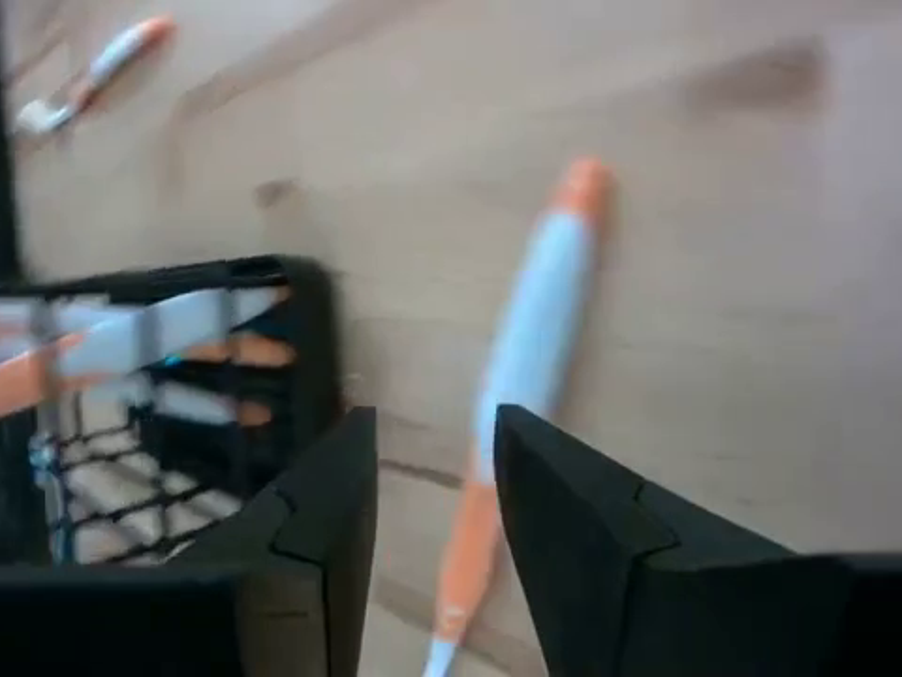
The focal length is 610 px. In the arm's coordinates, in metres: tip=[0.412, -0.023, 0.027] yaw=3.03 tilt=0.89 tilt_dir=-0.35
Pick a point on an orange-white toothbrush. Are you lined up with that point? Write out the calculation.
Orange-white toothbrush: pixel (521, 384)
Going straight down, the gripper lands at: (559, 401)
Error right in the image ~ -0.007 m
Error up in the image ~ 0.003 m
Image right, in the arm's axes = (cos(yaw), sin(yaw)) = (cos(3.03), sin(3.03)) = (-0.994, 0.111)
Image up, in the arm's axes = (-sin(yaw), cos(yaw)) = (-0.111, -0.994)
Move = error right * image right + error up * image up = -0.007 * (-0.994, 0.111) + 0.003 * (-0.111, -0.994) = (0.007, -0.004) m
New position = tip + move = (0.412, -0.023) + (0.007, -0.004) = (0.419, -0.027) m
Distance to move = sqrt(0.007**2 + (-0.004)**2) = 0.008 m
Lined up (within 0.02 m)? 0.008 < 0.02, so yes
